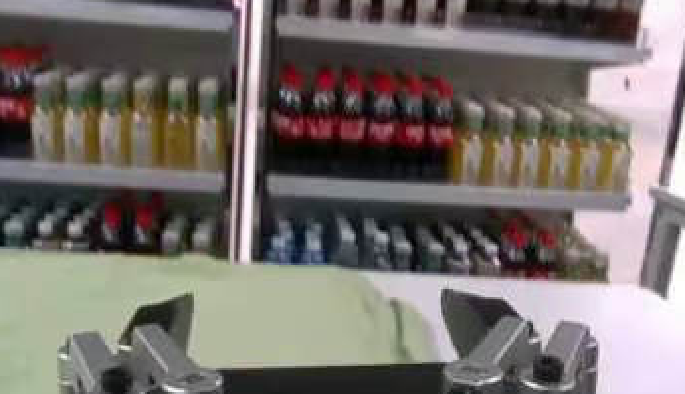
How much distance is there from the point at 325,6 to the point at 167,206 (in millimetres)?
655

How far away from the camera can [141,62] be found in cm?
175.6

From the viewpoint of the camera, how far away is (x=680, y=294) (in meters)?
2.410

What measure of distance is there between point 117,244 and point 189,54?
22.06 inches

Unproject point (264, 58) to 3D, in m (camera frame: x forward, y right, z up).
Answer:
(1.383, -0.165, 0.290)

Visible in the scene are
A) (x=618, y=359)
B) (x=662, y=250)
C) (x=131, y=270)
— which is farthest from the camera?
(x=662, y=250)

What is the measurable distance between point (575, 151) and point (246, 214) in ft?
2.623

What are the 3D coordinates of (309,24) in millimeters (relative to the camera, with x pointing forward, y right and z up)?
(1471, -74, 383)

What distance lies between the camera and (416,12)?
153.0 centimetres

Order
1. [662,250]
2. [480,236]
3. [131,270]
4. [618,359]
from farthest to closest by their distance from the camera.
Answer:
1. [480,236]
2. [662,250]
3. [131,270]
4. [618,359]

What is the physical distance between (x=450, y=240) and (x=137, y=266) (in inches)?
43.33

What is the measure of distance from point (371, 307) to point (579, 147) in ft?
3.681

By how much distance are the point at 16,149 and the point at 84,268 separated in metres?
0.961

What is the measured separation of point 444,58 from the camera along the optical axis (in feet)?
6.011

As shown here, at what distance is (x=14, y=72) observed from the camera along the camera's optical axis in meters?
1.449

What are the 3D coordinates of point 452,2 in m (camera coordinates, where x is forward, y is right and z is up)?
(1.523, 0.252, 0.446)

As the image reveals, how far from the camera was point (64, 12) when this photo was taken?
1.413 m

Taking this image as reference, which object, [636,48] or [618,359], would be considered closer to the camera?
[618,359]

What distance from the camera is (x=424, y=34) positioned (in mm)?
1529

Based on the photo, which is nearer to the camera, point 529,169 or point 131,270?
point 131,270

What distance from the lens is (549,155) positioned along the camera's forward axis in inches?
62.42

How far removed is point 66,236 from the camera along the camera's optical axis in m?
1.529
